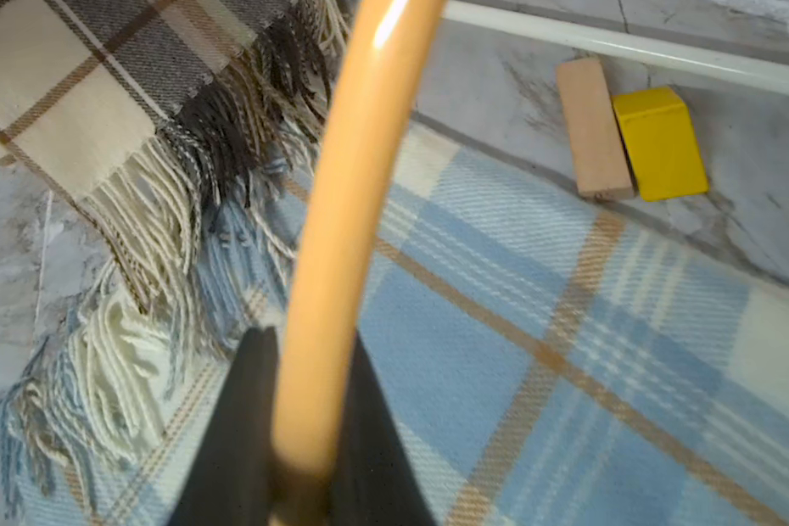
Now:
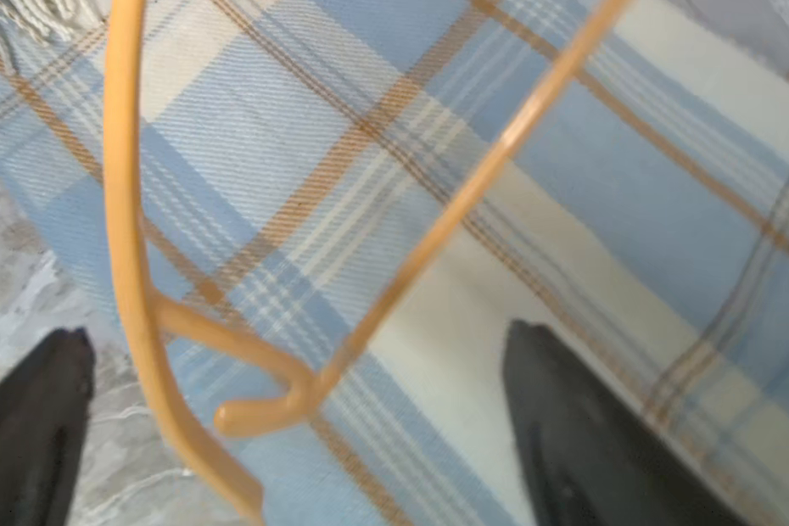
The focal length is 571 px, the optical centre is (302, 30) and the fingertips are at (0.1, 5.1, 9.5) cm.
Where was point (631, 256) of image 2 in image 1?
out of view
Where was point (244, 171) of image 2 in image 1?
out of view
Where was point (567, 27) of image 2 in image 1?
[663, 386]
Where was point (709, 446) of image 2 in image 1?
out of view
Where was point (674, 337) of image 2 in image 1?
out of view
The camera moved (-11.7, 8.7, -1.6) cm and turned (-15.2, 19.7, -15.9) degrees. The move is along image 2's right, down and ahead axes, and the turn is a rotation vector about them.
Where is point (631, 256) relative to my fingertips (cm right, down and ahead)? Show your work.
Match in image 1: out of view, so can't triangulate
Estimated depth: about 25.6 cm
Right of the camera: about 14.8 cm
Down from the camera: about 9.5 cm
Offset = (right, down, depth) - fingertips = (14.8, 9.5, 25.6) - (0.1, 5.1, 9.5) = (14.7, 4.4, 16.1) cm
Between the fingers? no
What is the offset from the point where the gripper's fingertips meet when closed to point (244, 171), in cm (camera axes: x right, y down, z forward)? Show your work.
Match in image 1: out of view, so can't triangulate
Estimated depth: about 28.5 cm
Right of the camera: about -2.9 cm
Down from the camera: about 6.6 cm
Offset = (right, down, depth) - fingertips = (-2.9, 6.6, 28.5) - (0.1, 5.1, 9.5) = (-3.0, 1.5, 19.0) cm
Between the fingers? no
